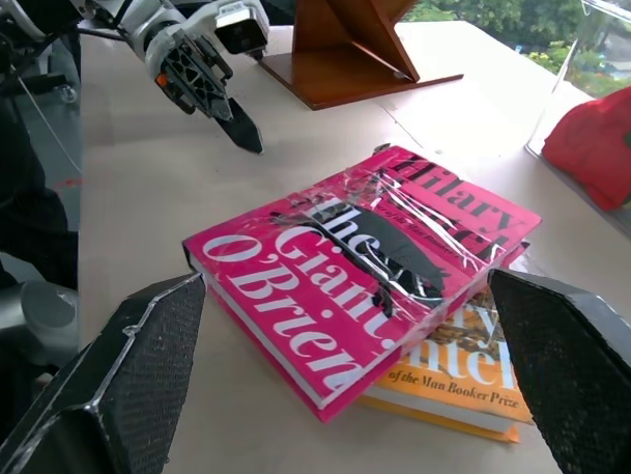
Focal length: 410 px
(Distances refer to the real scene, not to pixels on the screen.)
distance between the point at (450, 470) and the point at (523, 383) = 0.154m.
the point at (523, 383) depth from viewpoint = 0.086m.
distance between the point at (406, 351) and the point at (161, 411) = 0.173m.
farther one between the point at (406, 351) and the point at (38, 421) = The point at (406, 351).
